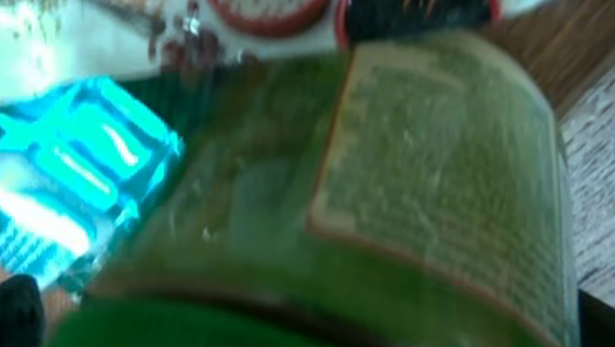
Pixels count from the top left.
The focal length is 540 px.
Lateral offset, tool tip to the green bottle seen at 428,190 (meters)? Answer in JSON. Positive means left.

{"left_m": -0.017}

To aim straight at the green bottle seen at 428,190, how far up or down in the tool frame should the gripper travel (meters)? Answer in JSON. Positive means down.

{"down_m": -0.035}

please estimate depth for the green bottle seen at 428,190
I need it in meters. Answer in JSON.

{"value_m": 0.065}

